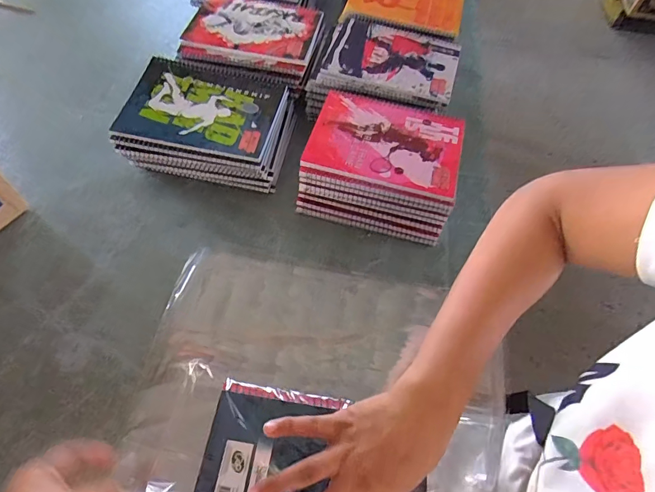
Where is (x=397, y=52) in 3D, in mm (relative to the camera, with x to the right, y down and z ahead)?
(112, -308, 669)

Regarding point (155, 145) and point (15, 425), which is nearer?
point (15, 425)

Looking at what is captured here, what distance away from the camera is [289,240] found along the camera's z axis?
1.820 feet

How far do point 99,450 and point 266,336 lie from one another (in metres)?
0.19

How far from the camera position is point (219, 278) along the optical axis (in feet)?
1.67

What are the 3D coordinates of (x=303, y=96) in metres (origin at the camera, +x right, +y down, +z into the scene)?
(-0.037, -0.230, 0.646)

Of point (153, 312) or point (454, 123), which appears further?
point (454, 123)

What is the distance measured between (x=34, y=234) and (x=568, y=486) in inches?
23.97

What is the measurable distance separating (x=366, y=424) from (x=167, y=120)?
0.45 meters

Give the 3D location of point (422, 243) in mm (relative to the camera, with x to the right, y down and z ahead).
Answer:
(129, -3, 568)

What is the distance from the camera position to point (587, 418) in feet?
0.85

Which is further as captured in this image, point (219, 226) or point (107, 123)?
point (107, 123)

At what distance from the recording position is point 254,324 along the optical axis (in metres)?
0.48

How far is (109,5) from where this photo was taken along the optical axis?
84.0cm

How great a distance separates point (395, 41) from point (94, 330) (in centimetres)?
60.5

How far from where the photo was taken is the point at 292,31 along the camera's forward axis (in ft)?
2.22

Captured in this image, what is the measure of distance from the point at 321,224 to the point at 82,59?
563 mm

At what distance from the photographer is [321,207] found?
56.9cm

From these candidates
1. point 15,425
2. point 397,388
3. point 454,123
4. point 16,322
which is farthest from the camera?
point 454,123

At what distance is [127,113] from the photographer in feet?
1.76

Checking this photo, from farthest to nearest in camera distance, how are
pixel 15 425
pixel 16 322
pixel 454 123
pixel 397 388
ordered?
pixel 454 123, pixel 16 322, pixel 15 425, pixel 397 388

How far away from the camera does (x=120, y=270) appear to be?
510 mm

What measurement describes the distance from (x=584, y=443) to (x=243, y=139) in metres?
0.46
